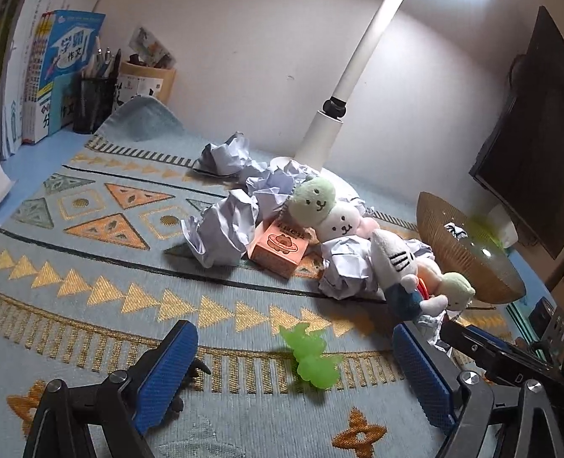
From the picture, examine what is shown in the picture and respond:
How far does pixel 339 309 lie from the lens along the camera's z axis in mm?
217

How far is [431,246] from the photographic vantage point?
337 mm

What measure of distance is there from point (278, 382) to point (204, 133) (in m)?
0.416

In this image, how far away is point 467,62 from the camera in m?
0.364

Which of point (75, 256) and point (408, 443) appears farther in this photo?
point (75, 256)

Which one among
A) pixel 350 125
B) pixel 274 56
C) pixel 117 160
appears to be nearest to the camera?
pixel 117 160

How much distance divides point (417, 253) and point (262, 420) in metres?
0.260

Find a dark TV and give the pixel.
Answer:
(548, 139)

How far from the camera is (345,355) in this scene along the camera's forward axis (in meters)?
0.177

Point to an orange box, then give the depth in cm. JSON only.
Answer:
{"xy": [281, 248], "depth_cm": 22.5}

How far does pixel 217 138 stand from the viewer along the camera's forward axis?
437 millimetres

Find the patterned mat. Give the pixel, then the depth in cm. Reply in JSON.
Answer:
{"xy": [86, 265], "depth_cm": 15.4}

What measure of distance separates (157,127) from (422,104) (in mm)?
499

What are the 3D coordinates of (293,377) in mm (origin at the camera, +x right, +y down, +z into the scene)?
(7, 97, 149)

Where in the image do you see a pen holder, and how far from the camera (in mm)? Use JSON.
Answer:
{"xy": [94, 101], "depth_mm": 301}

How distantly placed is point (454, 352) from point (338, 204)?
0.212 m

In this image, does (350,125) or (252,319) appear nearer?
(252,319)

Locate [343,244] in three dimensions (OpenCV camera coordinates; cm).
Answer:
(5.3, 1.3, 21.6)

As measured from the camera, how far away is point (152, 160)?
31.1 cm

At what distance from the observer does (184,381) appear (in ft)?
0.402

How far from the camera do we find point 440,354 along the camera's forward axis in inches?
2.92
